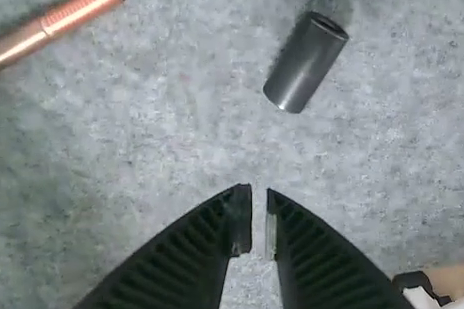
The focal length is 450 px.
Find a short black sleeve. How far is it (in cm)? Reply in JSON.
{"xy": [304, 61], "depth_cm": 16.0}
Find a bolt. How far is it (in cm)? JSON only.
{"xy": [34, 36], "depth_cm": 15.6}
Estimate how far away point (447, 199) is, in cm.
21.4
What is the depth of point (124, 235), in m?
0.213
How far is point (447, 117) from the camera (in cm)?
19.1
